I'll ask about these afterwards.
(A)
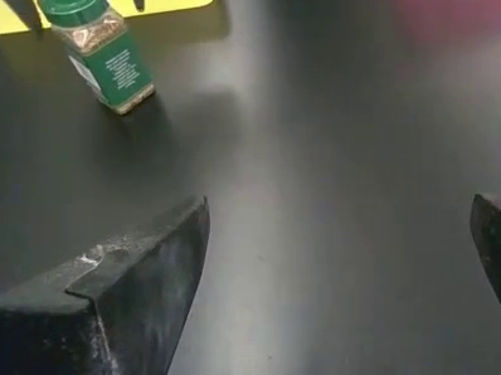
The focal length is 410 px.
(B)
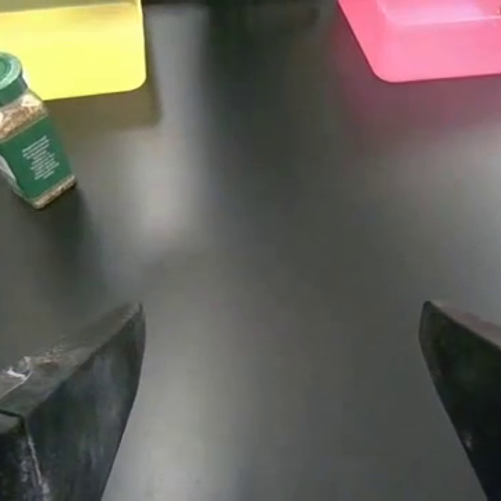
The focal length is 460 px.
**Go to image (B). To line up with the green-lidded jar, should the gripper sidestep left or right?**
Left.

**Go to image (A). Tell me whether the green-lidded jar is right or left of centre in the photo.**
Left.

